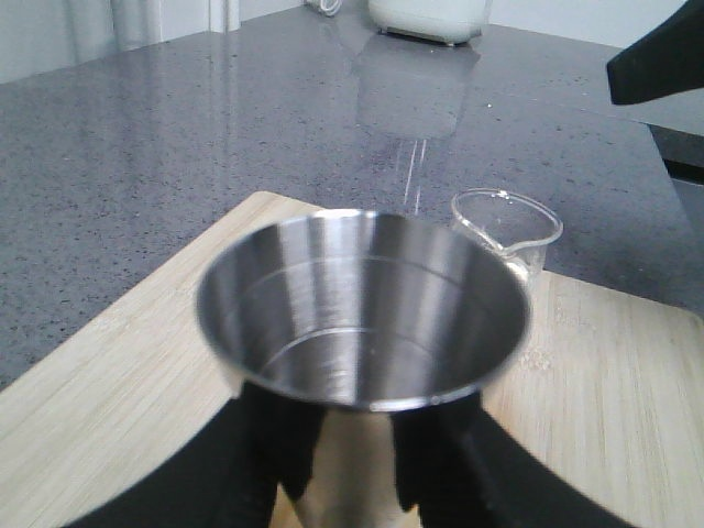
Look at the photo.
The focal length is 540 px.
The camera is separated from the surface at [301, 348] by 0.099 m.
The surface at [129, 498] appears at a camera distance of 0.065 m.
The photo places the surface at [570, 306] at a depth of 0.299 m.
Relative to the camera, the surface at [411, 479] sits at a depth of 0.077 m.
